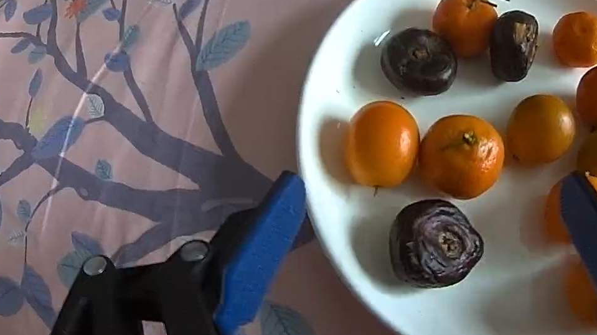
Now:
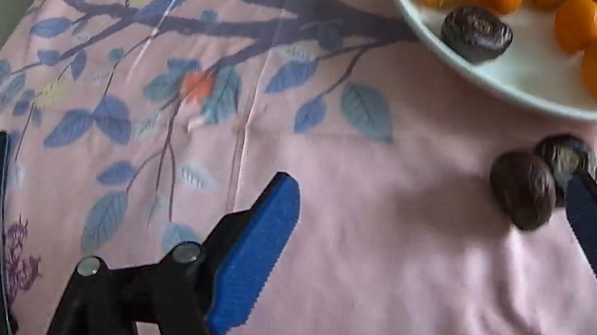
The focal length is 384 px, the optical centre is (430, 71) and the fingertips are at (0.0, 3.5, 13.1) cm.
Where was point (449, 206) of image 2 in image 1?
out of view
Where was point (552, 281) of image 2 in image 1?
out of view
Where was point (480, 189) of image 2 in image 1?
out of view
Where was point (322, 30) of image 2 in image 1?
[229, 213]
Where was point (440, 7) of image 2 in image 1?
[379, 192]
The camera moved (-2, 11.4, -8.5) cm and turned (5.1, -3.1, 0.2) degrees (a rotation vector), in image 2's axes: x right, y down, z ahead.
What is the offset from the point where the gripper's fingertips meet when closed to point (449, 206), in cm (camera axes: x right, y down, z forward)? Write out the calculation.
Match in image 1: out of view, so can't triangulate
Estimated depth ≈ 18.4 cm
Right of the camera ≈ 0.9 cm
Down from the camera ≈ 6.8 cm
Offset = (right, down, depth) - fingertips = (0.9, 6.8, 18.4) - (0.0, 3.5, 13.1) = (0.9, 3.3, 5.3) cm
If I closed now, would that point be between the fingertips? no
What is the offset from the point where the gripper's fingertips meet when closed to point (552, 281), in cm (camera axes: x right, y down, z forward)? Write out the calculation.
Match in image 1: out of view, so can't triangulate
Estimated depth ≈ 16.3 cm
Right of the camera ≈ 6.0 cm
Down from the camera ≈ 10.5 cm
Offset = (right, down, depth) - fingertips = (6.0, 10.5, 16.3) - (0.0, 3.5, 13.1) = (6.0, 7.0, 3.2) cm
If I closed now, would that point be between the fingertips? no
